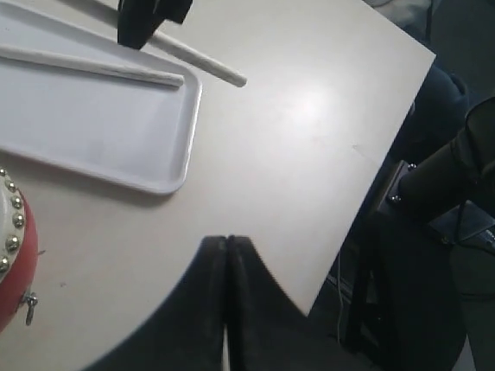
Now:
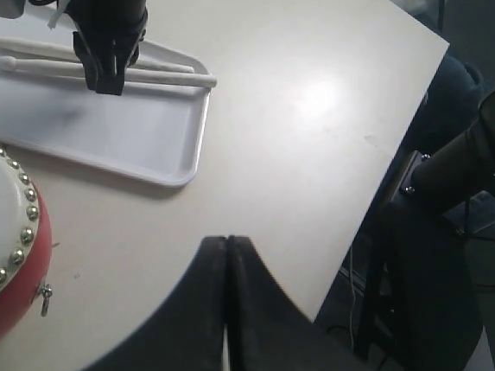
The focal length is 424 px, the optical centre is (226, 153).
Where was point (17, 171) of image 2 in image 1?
[4, 178]
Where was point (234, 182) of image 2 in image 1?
[223, 189]
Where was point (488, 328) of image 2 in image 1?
[472, 336]
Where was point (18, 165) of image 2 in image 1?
[5, 172]
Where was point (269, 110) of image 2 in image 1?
[259, 118]
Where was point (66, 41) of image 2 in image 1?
[54, 48]
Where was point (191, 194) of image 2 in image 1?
[181, 201]
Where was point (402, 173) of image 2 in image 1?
[388, 182]
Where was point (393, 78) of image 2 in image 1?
[381, 88]
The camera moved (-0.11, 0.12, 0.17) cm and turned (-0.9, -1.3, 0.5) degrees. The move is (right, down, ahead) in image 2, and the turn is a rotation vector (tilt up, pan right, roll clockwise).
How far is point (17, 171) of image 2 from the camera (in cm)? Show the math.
Match in image 1: (4, 178)
Lens distortion: small
With the camera's turn undone = (4, 178) rotated by (0.9, 1.3, -0.5) degrees = (16, 173)
Disparity in y = 173 − 171 = 2 px, too small to triangulate
Depth ≈ 26.2 cm
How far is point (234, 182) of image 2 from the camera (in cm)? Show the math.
Match in image 1: (223, 189)
Lens distortion: small
With the camera's turn undone = (223, 189) rotated by (0.9, 1.3, -0.5) degrees = (233, 182)
Disparity in x = 233 − 234 = -1 px, too small to triangulate
Depth ≈ 45.0 cm
